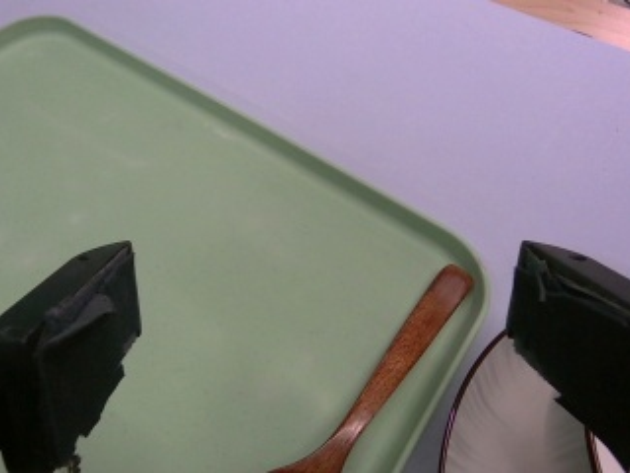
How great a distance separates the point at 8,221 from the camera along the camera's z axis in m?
0.23

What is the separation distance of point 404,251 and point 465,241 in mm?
30

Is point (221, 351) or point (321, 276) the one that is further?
point (321, 276)

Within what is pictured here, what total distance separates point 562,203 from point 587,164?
3.9cm

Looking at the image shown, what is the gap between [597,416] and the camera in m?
0.08

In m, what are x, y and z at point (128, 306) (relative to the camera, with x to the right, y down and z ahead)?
(-0.038, 0.014, 0.086)

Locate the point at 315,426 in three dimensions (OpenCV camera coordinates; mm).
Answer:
(0, 80, 181)

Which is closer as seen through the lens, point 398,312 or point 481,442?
point 481,442

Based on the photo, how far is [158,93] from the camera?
284 mm

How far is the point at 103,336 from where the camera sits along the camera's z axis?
0.07 meters

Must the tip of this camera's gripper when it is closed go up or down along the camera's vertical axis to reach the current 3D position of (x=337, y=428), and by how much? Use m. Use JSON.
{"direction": "down", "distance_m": 0.073}

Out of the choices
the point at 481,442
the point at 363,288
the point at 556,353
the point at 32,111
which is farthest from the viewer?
the point at 32,111

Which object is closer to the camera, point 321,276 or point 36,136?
point 321,276

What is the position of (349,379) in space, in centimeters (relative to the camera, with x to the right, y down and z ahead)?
(1.5, 6.4, 19.2)

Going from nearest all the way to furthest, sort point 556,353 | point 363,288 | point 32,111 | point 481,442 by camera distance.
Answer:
point 556,353 < point 481,442 < point 363,288 < point 32,111

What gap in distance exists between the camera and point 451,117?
0.29 metres

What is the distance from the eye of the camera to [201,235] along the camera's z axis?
0.23m

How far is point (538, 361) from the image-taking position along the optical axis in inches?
3.50

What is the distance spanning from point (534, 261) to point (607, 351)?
21mm

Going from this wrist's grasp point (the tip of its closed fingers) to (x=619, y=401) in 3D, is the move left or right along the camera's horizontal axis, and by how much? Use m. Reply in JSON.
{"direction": "right", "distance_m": 0.047}

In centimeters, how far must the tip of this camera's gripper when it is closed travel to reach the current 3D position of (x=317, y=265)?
10.9

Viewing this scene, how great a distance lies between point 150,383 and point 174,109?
176mm

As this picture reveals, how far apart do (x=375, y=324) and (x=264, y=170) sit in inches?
4.32

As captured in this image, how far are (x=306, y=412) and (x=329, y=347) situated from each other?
0.03 m

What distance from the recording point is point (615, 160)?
0.895 ft

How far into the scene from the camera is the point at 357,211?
9.44 inches

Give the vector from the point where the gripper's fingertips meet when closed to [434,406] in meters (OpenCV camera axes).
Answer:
(0.047, 0.063, 0.065)
